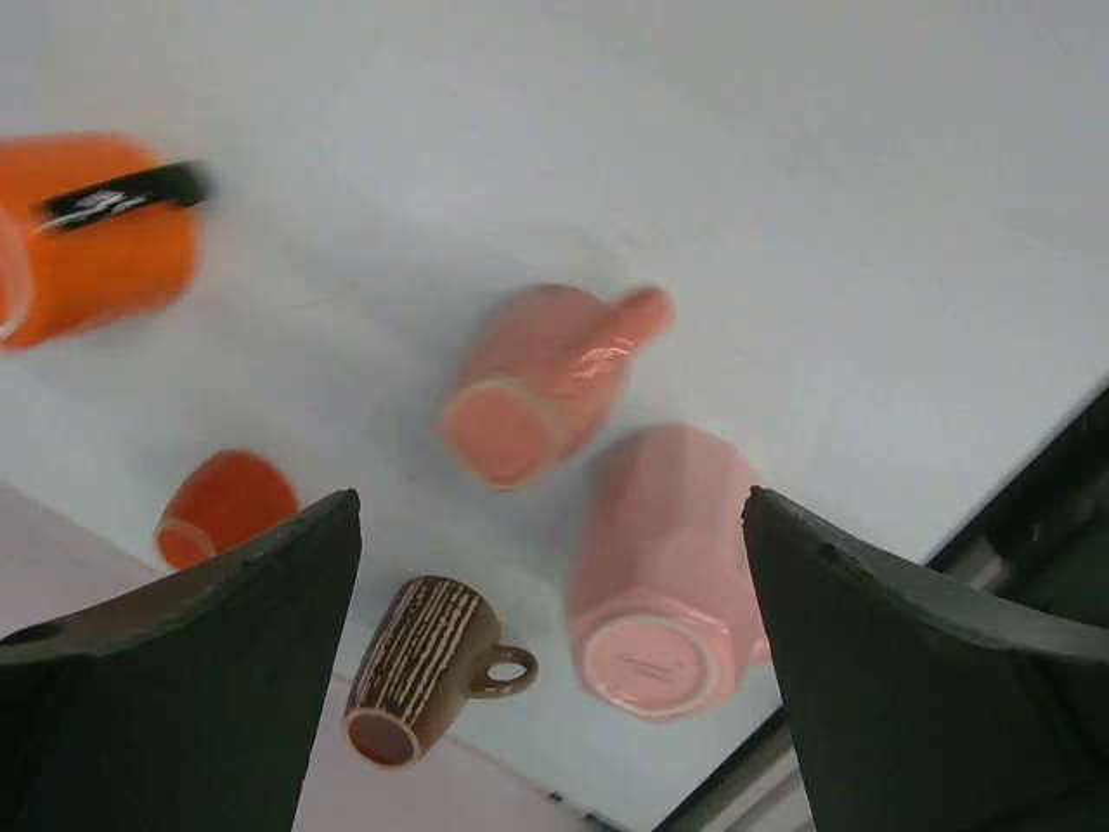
dist the small orange cup at (226, 507) to the large pink mug at (667, 571) (metres) = 0.246
the small pink mug at (538, 383) width estimate (metres) = 0.058
the brown striped mug at (427, 668) - width (metres) = 0.068
larger camera distance the orange mug at (96, 236) or the small orange cup = small orange cup
the brown striped mug at (427, 668) end-to-end length (metres) = 0.097
